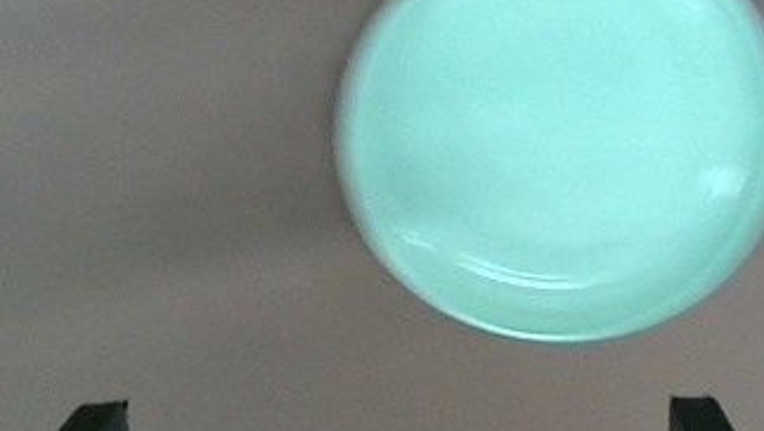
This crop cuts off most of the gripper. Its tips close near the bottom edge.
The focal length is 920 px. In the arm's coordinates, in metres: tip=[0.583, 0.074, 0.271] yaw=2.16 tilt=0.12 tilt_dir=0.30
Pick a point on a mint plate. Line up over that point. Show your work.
Mint plate: pixel (566, 131)
Spot straight below the gripper: (450, 76)
Gap right in the picture ~ 0.055 m
Gap up in the picture ~ -0.027 m
Picture right, in the arm's axes = (cos(yaw), sin(yaw)) = (cos(2.16), sin(2.16)) = (-0.556, 0.831)
Picture up, in the arm's axes = (-sin(yaw), cos(yaw)) = (-0.831, -0.556)
Move = gap right * picture right + gap up * picture up = 0.055 * (-0.556, 0.831) + (-0.027) * (-0.831, -0.556) = (-0.008, 0.061) m
New position = tip + move = (0.583, 0.074) + (-0.008, 0.061) = (0.575, 0.135) m
Distance to move = sqrt((-0.008)**2 + 0.061**2) = 0.062 m
Already lined up (within 0.02 m)? 0.062 >= 0.02, so no
